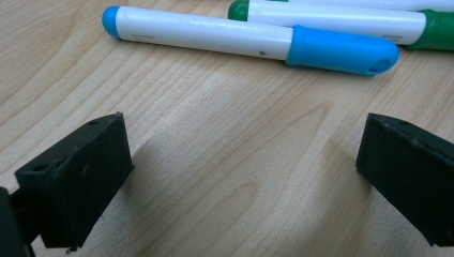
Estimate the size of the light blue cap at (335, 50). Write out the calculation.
True size ≈ 4.5 cm
Endpoints: (291, 44), (396, 60)
Apparent size = sqrt((396 - 291)^2 + (60 - 44)^2) = 106 px
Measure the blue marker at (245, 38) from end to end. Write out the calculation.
True size ≈ 13.4 cm
Endpoints: (103, 20), (398, 58)
Apparent size = sqrt((398 - 103)^2 + (58 - 20)^2) = 297 px
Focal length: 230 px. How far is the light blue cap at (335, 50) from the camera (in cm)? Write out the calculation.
Distance = focal length * true size / apparent size = 230 * 4.5 / 106 = 9.8 cm
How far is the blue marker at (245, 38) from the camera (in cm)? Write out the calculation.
Distance = focal length * true size / apparent size = 230 * 13.4 / 297 = 10.4 cm
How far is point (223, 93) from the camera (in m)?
0.107
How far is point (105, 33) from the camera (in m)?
0.120
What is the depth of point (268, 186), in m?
0.091
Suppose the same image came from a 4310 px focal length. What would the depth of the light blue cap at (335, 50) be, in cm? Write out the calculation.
Distance = focal length * true size / apparent size = 4310 * 4.5 / 106 = 183.0 cm
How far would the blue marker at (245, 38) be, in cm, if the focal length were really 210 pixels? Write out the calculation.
Distance = focal length * true size / apparent size = 210 * 13.4 / 297 = 9.5 cm
